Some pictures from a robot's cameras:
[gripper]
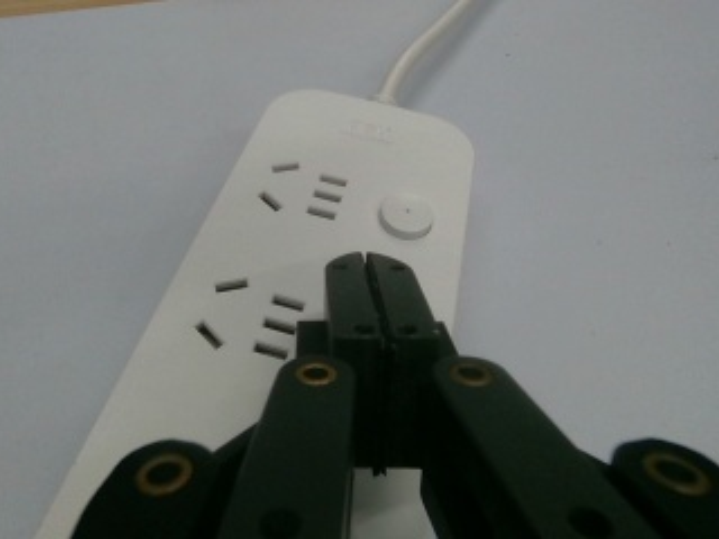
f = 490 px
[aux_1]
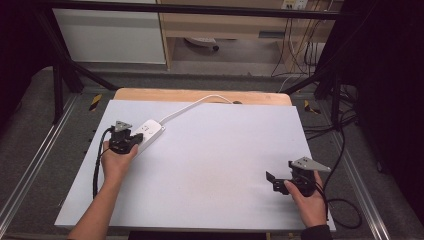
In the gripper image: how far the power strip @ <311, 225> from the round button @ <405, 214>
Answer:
1 inch.
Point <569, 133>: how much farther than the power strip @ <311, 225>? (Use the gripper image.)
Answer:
4 inches.
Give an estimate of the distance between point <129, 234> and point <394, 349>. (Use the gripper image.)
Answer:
5 inches.
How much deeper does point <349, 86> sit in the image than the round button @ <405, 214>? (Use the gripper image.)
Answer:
3 inches.
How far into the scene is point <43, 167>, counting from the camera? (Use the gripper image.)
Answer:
7 inches.
